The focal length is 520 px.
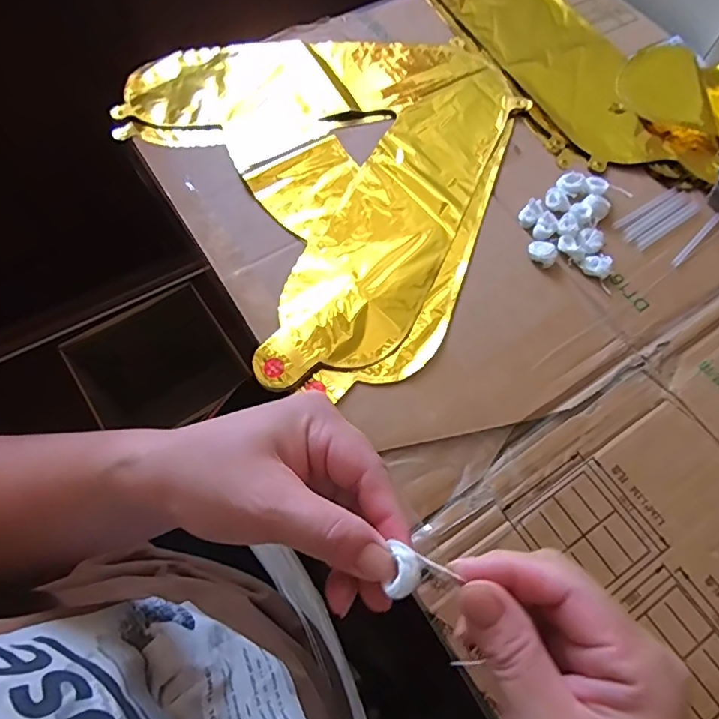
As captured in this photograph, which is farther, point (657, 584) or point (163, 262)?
point (163, 262)

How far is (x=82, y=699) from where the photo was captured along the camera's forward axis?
0.211 metres

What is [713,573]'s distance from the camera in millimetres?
355

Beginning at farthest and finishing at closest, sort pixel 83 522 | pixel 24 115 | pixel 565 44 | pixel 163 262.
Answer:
1. pixel 163 262
2. pixel 24 115
3. pixel 565 44
4. pixel 83 522

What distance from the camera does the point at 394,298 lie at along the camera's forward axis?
424 mm

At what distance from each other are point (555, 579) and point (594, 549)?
196 mm

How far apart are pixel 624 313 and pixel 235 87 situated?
44.2cm

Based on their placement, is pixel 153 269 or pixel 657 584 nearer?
pixel 657 584

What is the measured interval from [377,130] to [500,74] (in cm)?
15.7

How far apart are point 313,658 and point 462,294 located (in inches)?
13.16

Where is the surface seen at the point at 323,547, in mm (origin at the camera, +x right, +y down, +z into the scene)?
(-14, 72, 199)

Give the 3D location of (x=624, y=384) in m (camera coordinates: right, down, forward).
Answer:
(0.207, 0.020, 0.408)

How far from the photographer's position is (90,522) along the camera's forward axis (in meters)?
0.250

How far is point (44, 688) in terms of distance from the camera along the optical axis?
8.10 inches

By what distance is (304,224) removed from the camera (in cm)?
45.7

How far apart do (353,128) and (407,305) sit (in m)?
0.210

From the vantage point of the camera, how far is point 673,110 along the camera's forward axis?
0.537 metres

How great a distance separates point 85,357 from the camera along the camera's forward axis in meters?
0.938

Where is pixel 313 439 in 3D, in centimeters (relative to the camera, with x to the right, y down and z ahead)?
(-1.9, 3.4, 22.1)

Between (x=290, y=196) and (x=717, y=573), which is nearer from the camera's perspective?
(x=717, y=573)

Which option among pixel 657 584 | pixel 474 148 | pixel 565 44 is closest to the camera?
pixel 657 584

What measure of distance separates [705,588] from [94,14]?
106.3 cm

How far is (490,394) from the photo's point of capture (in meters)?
0.399
